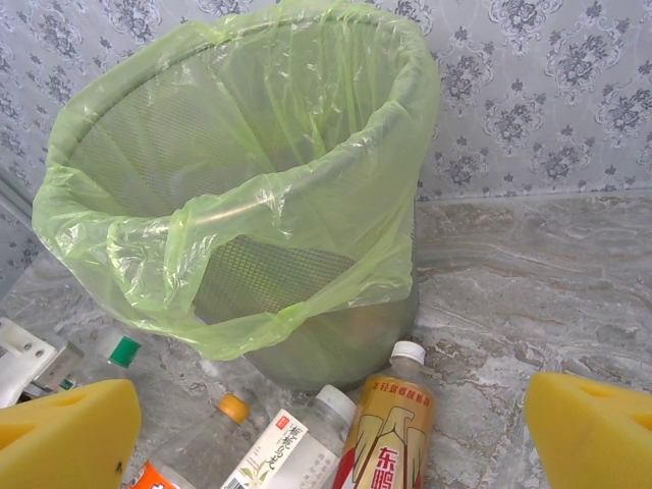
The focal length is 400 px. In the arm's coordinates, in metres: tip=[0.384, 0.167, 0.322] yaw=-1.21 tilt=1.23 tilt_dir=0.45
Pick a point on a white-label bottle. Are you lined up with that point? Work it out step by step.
White-label bottle: pixel (289, 443)
Where the gripper would land if it went straight down: below the picture
Error right in the picture ≈ -0.103 m
Error up in the picture ≈ 0.076 m
Picture right, in the arm's axes = (cos(yaw), sin(yaw)) = (cos(-1.21), sin(-1.21)) = (0.353, -0.936)
Picture up, in the arm's axes = (-sin(yaw), cos(yaw)) = (0.936, 0.353)
Move = error right * picture right + error up * picture up = -0.103 * (0.353, -0.936) + 0.076 * (0.936, 0.353) = (0.035, 0.123) m
Goal = tip + move = (0.384, 0.167) + (0.035, 0.123) = (0.419, 0.290) m
Distance to move = sqrt(0.035^2 + 0.123^2) = 0.128 m
Lined up (within 0.02 m)? 0.128 >= 0.02, so no
